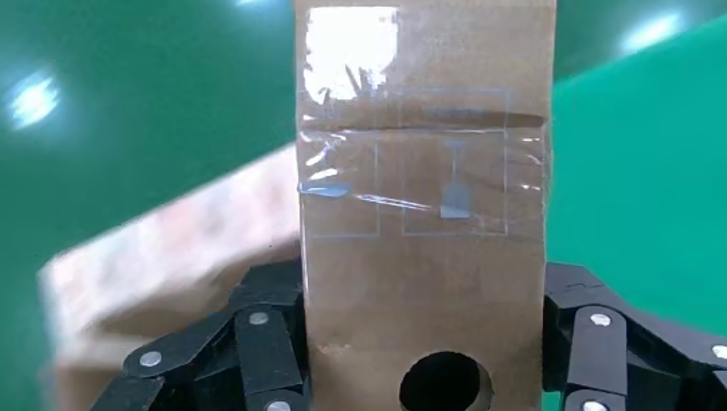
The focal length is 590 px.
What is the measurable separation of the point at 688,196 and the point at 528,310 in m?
0.477

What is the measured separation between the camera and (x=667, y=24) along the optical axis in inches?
22.77

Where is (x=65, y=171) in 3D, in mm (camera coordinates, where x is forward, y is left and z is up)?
(666, 338, 38)

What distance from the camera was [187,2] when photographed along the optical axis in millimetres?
679

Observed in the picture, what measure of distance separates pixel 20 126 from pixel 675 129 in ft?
2.314

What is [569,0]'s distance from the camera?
602 mm

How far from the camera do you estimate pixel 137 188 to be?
2.120 ft

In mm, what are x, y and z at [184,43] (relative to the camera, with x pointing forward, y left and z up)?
(670, 202, 182)

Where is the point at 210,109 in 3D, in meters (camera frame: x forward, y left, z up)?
(0.649, 0.168, 0.105)

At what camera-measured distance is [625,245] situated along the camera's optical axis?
1.740 feet

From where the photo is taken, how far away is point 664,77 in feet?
1.810

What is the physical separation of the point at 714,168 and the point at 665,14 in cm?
16.5

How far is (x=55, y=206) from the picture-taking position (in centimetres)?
66.0

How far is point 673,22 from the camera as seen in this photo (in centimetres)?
57.7

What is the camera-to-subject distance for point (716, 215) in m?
0.520
